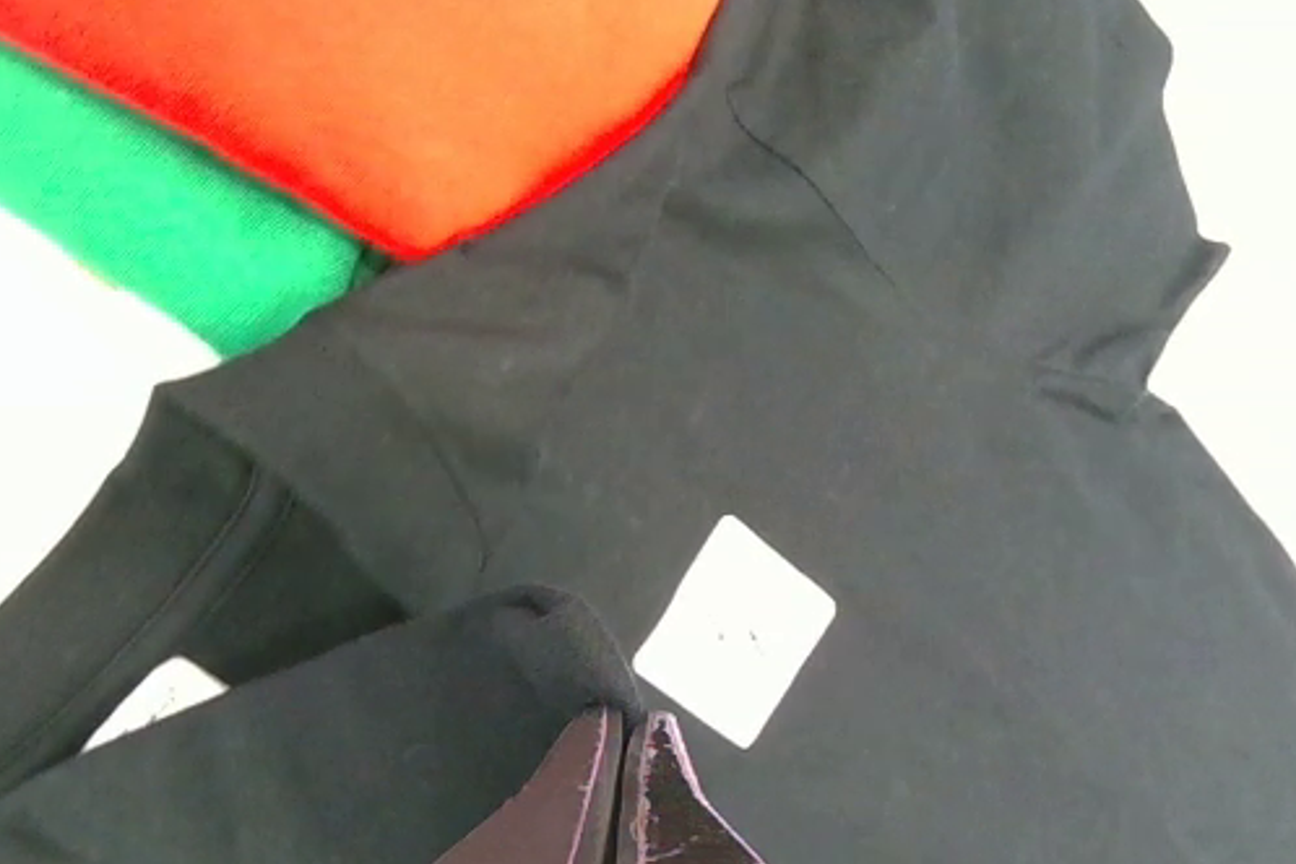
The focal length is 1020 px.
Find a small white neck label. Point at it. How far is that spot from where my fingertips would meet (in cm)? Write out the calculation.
Where the fingertips would meet: at (626, 728), depth ≈ 14.8 cm
Small white neck label: at (745, 623), depth ≈ 28.4 cm
Ahead = object depth − fingertip depth = 28.4 − 14.8 = 13.6 cm
Right of the fingertips ≈ 2.6 cm
Down from the fingertips ≈ -0.7 cm
Straight-line distance = √(ahead² + right² + down²) = √(13.6² + 2.6² + (-0.7)²) = 13.9 cm
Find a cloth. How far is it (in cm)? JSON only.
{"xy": [126, 193], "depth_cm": 17.6}
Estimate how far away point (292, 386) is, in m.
0.175
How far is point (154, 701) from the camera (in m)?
0.209
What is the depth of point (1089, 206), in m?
0.317
